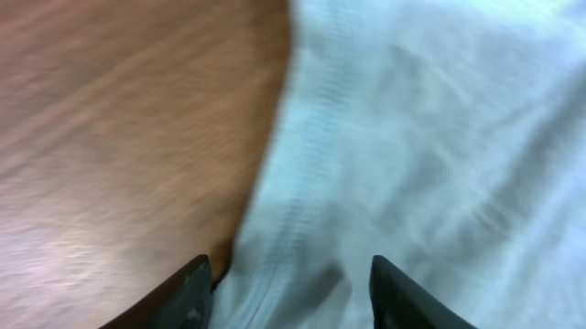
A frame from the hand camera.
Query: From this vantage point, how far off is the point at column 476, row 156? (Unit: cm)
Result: 11.6 cm
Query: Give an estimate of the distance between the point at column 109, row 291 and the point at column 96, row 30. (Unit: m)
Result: 0.084 m
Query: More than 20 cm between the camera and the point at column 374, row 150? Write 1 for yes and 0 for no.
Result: 0
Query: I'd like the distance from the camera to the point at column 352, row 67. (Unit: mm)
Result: 108 mm
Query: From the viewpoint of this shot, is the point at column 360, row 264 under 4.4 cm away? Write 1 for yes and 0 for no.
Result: 0
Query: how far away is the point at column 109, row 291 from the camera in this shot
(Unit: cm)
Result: 9.4 cm
